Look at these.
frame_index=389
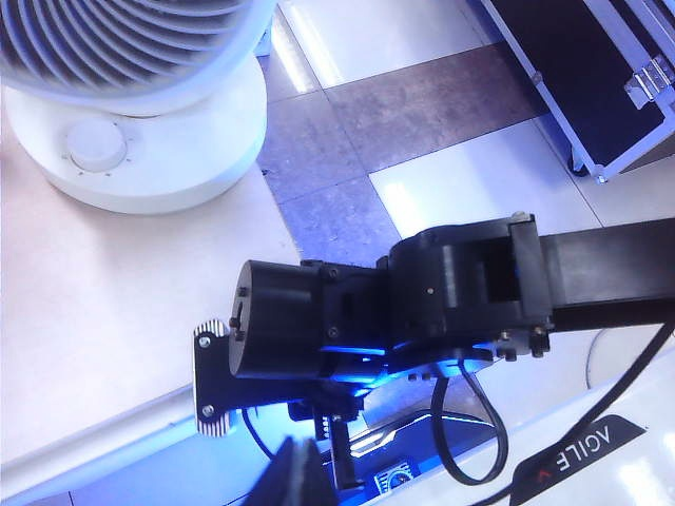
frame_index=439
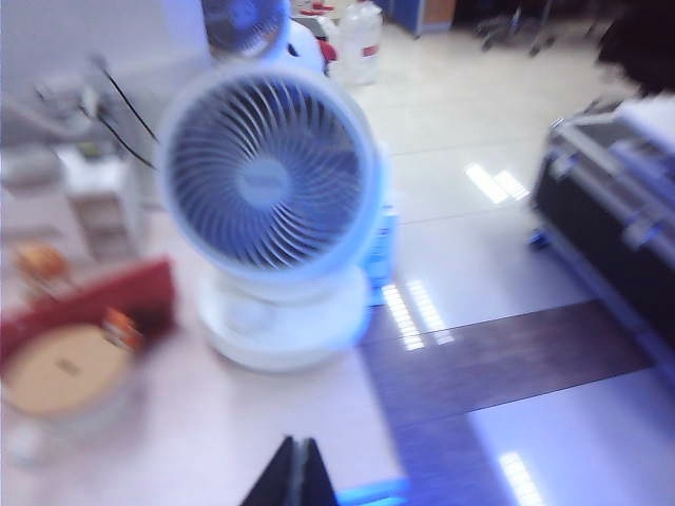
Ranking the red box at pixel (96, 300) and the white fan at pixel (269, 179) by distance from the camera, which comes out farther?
The red box

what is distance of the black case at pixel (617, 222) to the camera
About 1.53 m

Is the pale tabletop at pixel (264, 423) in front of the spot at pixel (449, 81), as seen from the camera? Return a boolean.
True

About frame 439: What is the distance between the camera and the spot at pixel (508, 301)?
About 1.74 m

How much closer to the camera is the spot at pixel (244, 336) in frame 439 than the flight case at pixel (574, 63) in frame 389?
0.81 m

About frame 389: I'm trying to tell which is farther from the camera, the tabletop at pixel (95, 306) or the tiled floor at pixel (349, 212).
The tiled floor

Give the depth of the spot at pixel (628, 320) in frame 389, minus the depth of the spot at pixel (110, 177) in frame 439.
-0.44 m

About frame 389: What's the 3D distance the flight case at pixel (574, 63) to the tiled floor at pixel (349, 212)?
About 0.75 m

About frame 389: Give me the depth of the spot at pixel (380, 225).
About 1.31 m

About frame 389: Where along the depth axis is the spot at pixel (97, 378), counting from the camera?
About 0.36 m

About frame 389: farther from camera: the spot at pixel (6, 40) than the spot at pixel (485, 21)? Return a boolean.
False

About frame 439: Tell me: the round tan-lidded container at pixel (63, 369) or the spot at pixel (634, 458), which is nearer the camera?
The round tan-lidded container at pixel (63, 369)

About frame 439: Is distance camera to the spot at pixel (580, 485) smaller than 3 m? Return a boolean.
True

